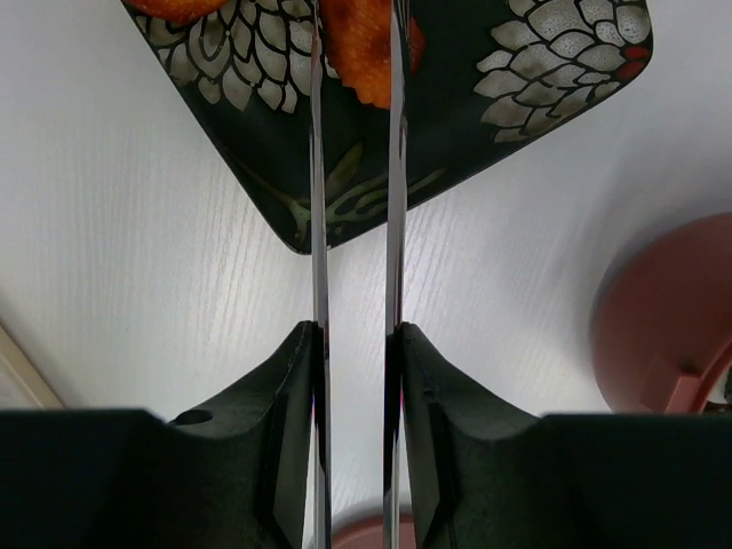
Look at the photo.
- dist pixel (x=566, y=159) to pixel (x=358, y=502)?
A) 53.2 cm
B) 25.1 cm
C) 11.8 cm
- B
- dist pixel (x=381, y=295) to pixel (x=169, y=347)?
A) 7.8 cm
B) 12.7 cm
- B
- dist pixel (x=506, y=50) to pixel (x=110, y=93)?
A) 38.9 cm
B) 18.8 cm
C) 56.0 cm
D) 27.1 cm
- B
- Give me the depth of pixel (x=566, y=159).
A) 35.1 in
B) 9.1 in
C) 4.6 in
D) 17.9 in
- B
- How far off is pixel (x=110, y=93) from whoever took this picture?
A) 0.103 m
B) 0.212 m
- B
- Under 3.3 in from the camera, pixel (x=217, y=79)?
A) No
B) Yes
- A
